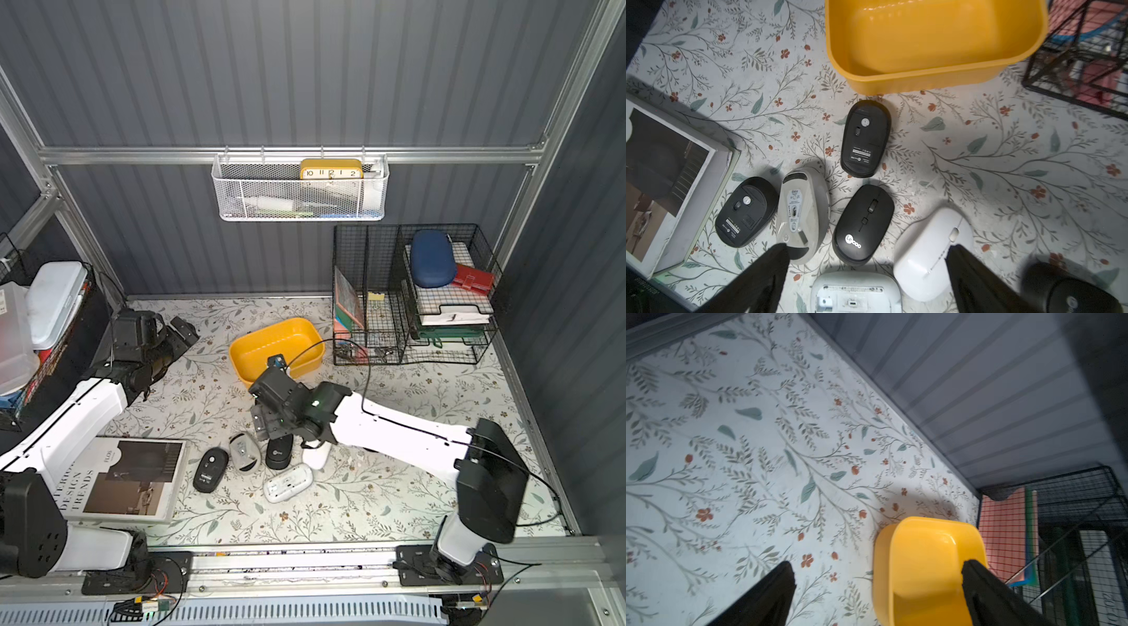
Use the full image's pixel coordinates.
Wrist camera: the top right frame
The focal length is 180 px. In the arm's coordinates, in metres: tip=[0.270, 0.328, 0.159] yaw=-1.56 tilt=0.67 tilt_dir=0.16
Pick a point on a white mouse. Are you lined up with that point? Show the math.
White mouse: at (933, 255)
Going straight down, the gripper lands at: (882, 217)
Offset right in the picture: about 0.060 m
Offset up in the picture: about -0.037 m
Picture right, in the arm's axes = (cos(yaw), sin(yaw)) = (cos(-1.56), sin(-1.56)) = (0.011, -1.000)
Picture up, in the arm's axes = (-sin(yaw), cos(yaw)) = (1.000, 0.011)
Move = offset right * picture right + offset up * picture up = 0.060 * (0.011, -1.000) + (-0.037) * (1.000, 0.011) = (-0.036, -0.060) m
New position = tip + move = (0.270, 0.328) + (-0.036, -0.060) = (0.234, 0.268) m
Distance to move = sqrt((-0.036)^2 + (-0.060)^2) = 0.070 m
Lined up (within 0.02 m)? 0.070 >= 0.02, so no
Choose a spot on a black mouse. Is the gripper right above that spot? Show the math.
Black mouse: at (864, 224)
Going straight down, the gripper lands at: (882, 217)
Offset right in the picture: about -0.022 m
Offset up in the picture: about -0.008 m
Picture right, in the arm's axes = (cos(yaw), sin(yaw)) = (cos(-1.56), sin(-1.56)) = (0.011, -1.000)
Picture up, in the arm's axes = (-sin(yaw), cos(yaw)) = (1.000, 0.011)
Move = offset right * picture right + offset up * picture up = -0.022 * (0.011, -1.000) + (-0.008) * (1.000, 0.011) = (-0.008, 0.022) m
New position = tip + move = (0.270, 0.328) + (-0.008, 0.022) = (0.262, 0.350) m
Distance to move = sqrt((-0.008)^2 + 0.022^2) = 0.023 m
Lined up (within 0.02 m)? 0.023 >= 0.02, so no
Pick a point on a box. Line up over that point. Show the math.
Box: at (933, 41)
Going straight down, the gripper lands at: (882, 217)
Offset right in the picture: about 0.079 m
Offset up in the picture: about 0.239 m
Picture right, in the arm's axes = (cos(yaw), sin(yaw)) = (cos(-1.56), sin(-1.56)) = (0.011, -1.000)
Picture up, in the arm's axes = (-sin(yaw), cos(yaw)) = (1.000, 0.011)
Move = offset right * picture right + offset up * picture up = 0.079 * (0.011, -1.000) + 0.239 * (1.000, 0.011) = (0.240, -0.076) m
New position = tip + move = (0.270, 0.328) + (0.240, -0.076) = (0.510, 0.252) m
Distance to move = sqrt(0.240^2 + (-0.076)^2) = 0.252 m
Lined up before the move (within 0.02 m)? 0.252 >= 0.02, so no
